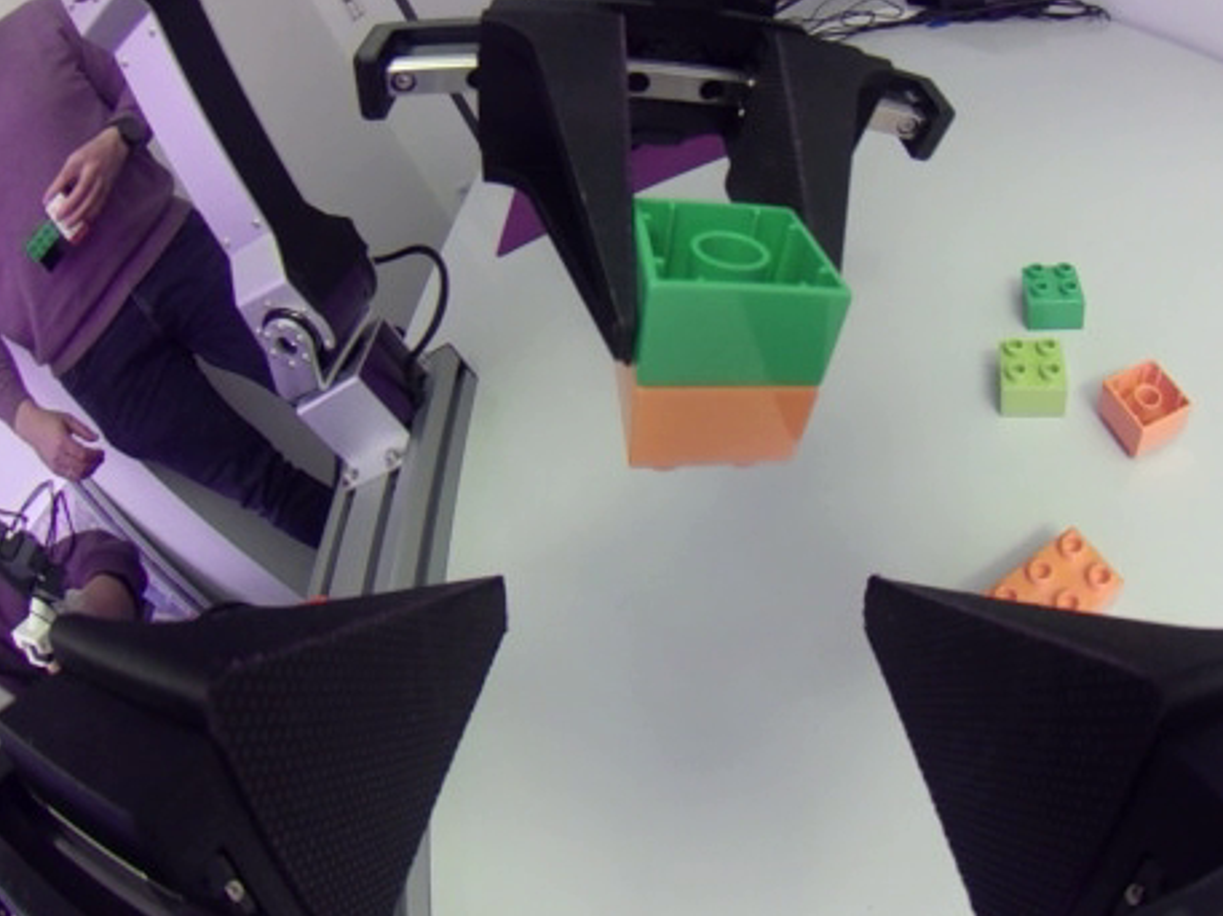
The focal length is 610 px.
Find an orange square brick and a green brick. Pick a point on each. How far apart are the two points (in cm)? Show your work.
Orange square brick: pixel (691, 424), depth ≈ 10.2 cm
Green brick: pixel (745, 293), depth ≈ 8.5 cm
Difference in the image plane ≈ 2.0 cm
Depth difference = 10.2 - 8.5 = 1.7 cm
Distance = √(difference in the image plane² + depth difference²) = √(2.0² + 1.7²) = 2.6 cm
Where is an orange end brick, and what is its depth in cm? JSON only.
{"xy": [1141, 403], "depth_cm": 20.5}
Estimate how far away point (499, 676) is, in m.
0.26
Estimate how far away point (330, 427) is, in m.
0.33
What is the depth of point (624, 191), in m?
0.10
